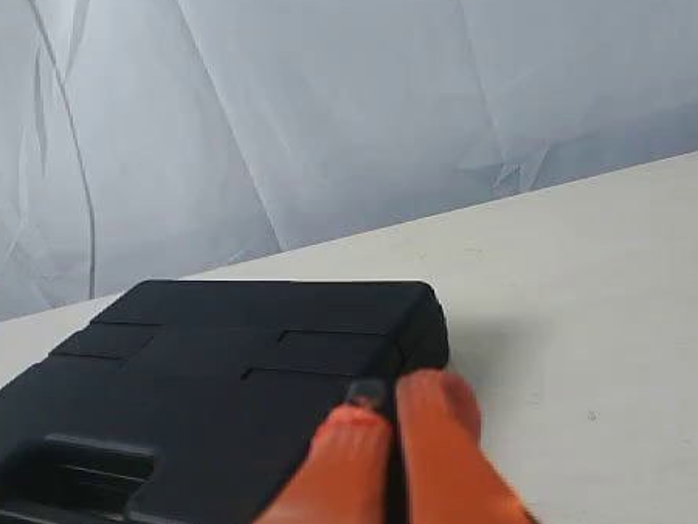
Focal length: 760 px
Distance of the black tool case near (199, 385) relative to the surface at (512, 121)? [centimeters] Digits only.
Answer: 39.6
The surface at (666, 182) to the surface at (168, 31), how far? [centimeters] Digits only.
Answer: 42.3
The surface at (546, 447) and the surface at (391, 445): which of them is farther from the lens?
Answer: surface at (546, 447)
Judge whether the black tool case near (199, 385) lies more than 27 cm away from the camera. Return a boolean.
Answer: true
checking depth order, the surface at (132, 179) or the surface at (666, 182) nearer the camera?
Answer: surface at (666, 182)
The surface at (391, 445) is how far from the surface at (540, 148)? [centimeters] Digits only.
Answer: 63.5
